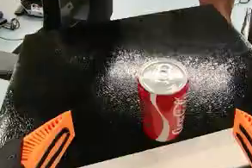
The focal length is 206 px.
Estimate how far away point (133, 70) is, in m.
0.376
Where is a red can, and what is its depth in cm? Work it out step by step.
Pixel: (163, 102)
Endpoints: (140, 102), (185, 98)
Apparent span = √((185 − 140)² + (102 − 98)²) = 45 px
Physical span ≈ 5.0 cm
Depth = focal length × physical span ÷ apparent span = 206 × 5.0 ÷ 45 = 22.9 cm
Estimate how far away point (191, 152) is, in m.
0.266
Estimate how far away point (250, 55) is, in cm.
39.0
